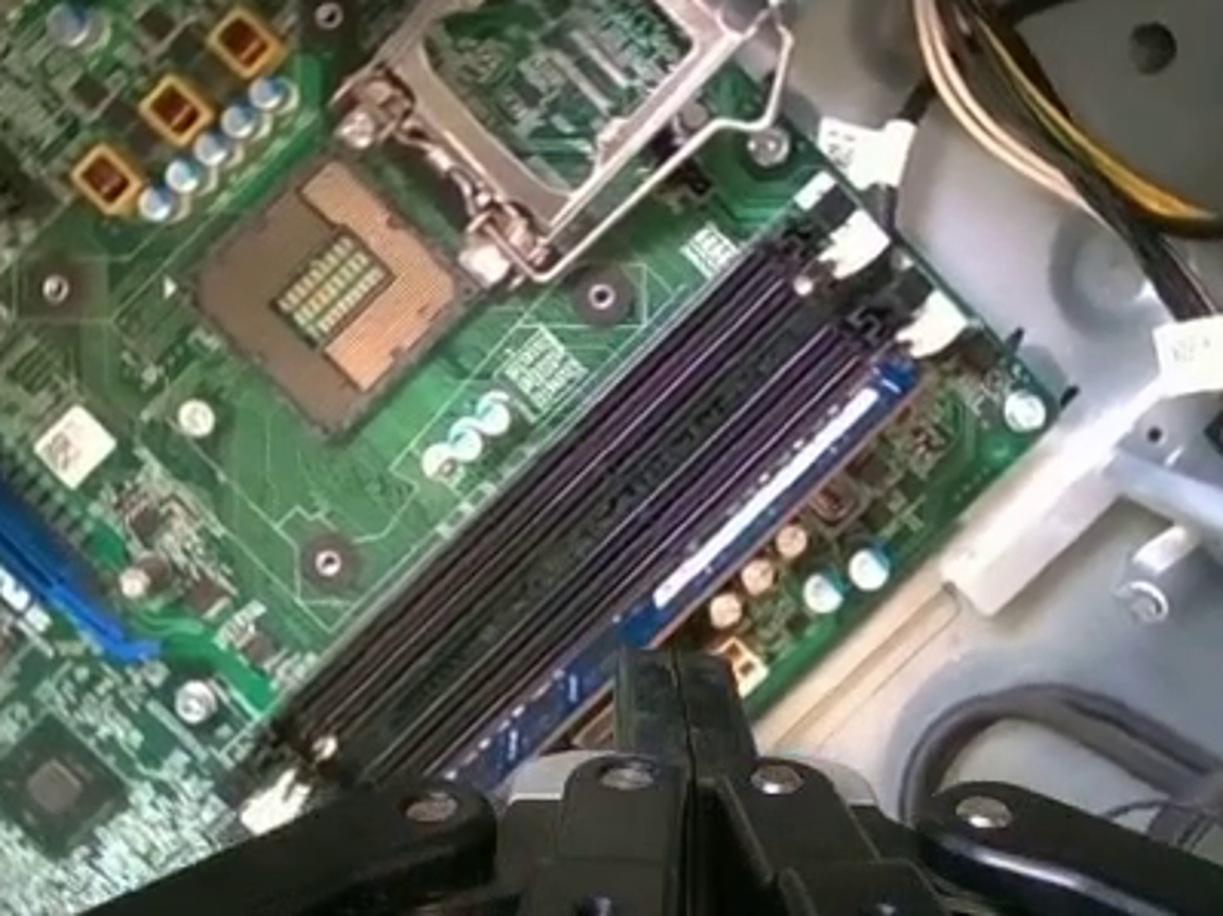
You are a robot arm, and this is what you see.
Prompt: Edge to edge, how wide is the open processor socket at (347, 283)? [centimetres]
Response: 4.0 cm

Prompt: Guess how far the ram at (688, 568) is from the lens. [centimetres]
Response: 21.5 cm

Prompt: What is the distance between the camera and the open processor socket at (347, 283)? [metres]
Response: 0.233 m

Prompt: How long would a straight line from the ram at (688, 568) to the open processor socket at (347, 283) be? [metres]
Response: 0.084 m

